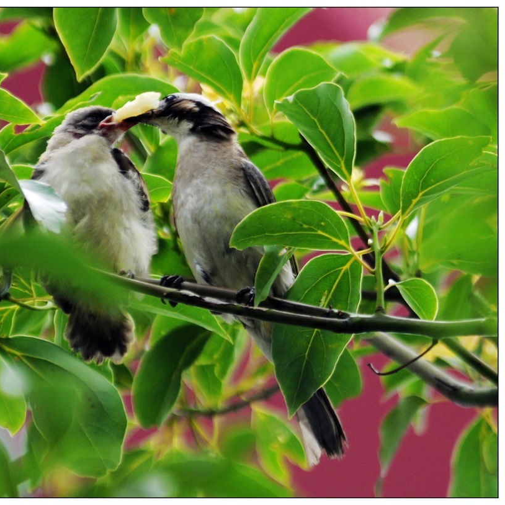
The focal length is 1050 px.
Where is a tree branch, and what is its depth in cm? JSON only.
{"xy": [306, 311], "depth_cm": 40.8}
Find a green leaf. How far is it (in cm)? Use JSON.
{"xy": [309, 343], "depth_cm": 42.5}
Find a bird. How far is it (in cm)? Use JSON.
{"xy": [213, 224], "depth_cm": 53.8}
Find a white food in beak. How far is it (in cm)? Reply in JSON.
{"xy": [138, 106], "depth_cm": 49.5}
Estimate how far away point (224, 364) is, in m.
0.527
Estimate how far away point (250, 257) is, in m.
0.541
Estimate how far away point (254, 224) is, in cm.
39.0
